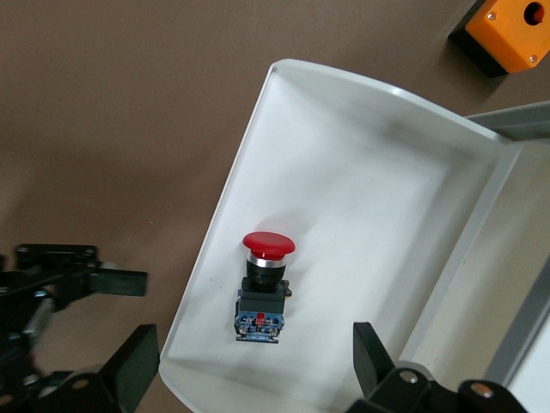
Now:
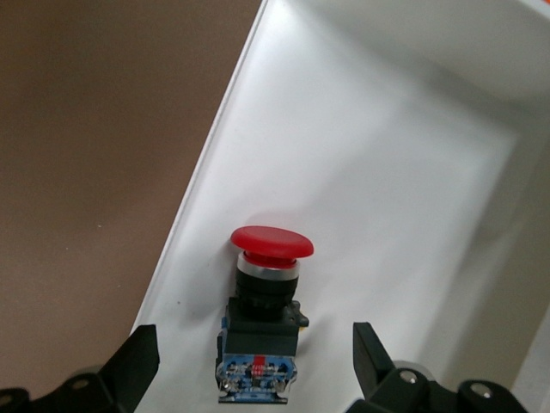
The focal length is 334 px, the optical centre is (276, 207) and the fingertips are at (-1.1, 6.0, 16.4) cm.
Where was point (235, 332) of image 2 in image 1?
[245, 299]
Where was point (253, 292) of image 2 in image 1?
[256, 275]
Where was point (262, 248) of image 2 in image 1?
[262, 248]
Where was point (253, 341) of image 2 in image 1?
[257, 304]
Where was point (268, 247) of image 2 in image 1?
[265, 247]
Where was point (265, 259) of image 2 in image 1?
[264, 255]
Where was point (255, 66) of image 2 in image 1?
[260, 126]
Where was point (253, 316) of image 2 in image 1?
[257, 289]
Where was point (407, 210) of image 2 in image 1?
[365, 219]
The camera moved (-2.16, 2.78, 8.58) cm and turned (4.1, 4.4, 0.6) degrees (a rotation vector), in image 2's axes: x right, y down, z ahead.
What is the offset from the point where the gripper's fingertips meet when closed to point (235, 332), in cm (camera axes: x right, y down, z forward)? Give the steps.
In image 1: (245, 299)
Lens distortion: small
Without the rotation = (245, 299) rotated by (-4.1, -4.4, -0.6) degrees = (219, 327)
Disparity in x = 219 - 235 = -16 px
Pixels from centre = 219 - 276 = -57 px
Depth = (focal length · move right - pixels from centre · move ahead) / disparity = (334 · (-2.16) - (-57) · 8.58) / (-16) = (-721.44 - (-489.06)) / (-16) = -232.38 / (-16) = 14.5 cm
Right of the camera = (x - centre x) · depth / focal length = (235 - 276) · 14.5 / 334 = -1.8 cm
Down from the camera = (y - centre y) · depth / focal length = (332 - 207) · 14.5 / 334 = 5.4 cm
Offset = (right, down, depth) - fingertips = (-1.8, 5.4, 14.5) - (-1.1, 6.0, 16.4) = (-0.7, -0.6, -1.9) cm
Between the fingers? yes
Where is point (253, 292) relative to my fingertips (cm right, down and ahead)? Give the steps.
In image 1: (256, 275)
Lens distortion: small
Without the rotation = (256, 275) rotated by (-4.1, -4.4, -0.6) degrees = (230, 301)
Disparity in x = 230 - 253 = -23 px
Pixels from centre = 230 - 276 = -46 px
Depth = (focal length · move right - pixels from centre · move ahead) / disparity = (334 · (-2.16) - (-46) · 8.58) / (-23) = (-721.44 - (-394.68)) / (-23) = -326.76 / (-23) = 14.2 cm
Right of the camera = (x - centre x) · depth / focal length = (253 - 276) · 14.2 / 334 = -1.0 cm
Down from the camera = (y - centre y) · depth / focal length = (292 - 207) · 14.2 / 334 = 3.6 cm
Offset = (right, down, depth) - fingertips = (-1.0, 3.6, 14.2) - (-1.1, 6.0, 16.4) = (0.1, -2.4, -2.2) cm
Between the fingers? no
